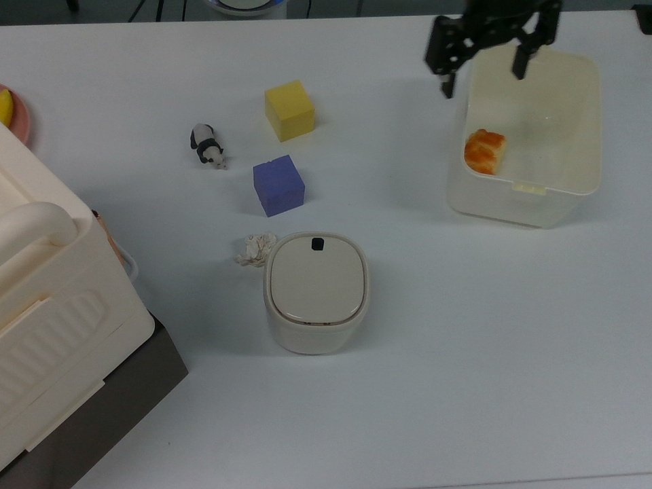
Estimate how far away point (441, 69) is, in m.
0.690
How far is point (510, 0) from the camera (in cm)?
61.6
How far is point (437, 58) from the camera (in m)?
0.678
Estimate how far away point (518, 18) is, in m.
0.668
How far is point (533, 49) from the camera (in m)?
0.707
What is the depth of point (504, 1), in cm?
61.8
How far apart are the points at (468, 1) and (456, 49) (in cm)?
6.6
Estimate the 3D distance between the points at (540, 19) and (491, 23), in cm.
7.5
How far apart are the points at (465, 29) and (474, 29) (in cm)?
1.0
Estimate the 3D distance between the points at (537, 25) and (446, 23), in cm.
13.4
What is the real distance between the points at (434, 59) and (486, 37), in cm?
6.0
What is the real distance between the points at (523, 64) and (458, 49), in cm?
9.5
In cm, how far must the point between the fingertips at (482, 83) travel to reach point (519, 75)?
4.4
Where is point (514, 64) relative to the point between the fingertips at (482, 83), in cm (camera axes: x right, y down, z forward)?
3.9, -2.3, 0.0
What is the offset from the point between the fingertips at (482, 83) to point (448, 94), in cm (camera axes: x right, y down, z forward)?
-4.6, 1.7, -1.5
